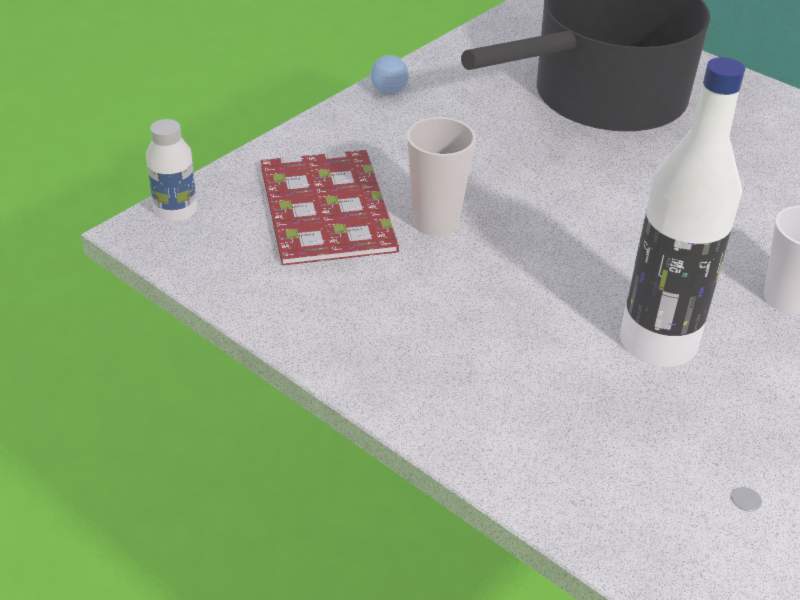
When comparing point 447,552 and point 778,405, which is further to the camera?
point 447,552

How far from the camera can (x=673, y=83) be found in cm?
136.1

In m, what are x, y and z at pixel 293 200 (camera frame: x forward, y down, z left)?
(1.251, -0.109, 0.117)

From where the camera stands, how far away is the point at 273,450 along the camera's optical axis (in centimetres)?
185.5

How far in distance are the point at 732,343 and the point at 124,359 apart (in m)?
1.200

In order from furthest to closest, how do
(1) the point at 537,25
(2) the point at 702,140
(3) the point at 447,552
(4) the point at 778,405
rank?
(3) the point at 447,552 → (1) the point at 537,25 → (4) the point at 778,405 → (2) the point at 702,140

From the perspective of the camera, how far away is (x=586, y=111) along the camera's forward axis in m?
1.384

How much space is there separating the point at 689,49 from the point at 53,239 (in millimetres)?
1373

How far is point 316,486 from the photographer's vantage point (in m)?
1.802

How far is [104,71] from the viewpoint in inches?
107.18

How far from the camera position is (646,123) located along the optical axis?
4.550 feet

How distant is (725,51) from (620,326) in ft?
4.798

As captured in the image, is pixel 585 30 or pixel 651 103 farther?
pixel 585 30

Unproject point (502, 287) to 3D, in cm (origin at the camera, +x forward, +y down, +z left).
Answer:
(116.6, -1.3, -10.5)

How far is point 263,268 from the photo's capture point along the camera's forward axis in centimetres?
117.8

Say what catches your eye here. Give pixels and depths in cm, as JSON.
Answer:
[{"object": "bottle", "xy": [170, 172], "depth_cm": 119.0}, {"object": "cup", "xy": [439, 172], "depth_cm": 116.0}]

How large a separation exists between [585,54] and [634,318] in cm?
40.4

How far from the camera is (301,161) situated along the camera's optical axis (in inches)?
51.47
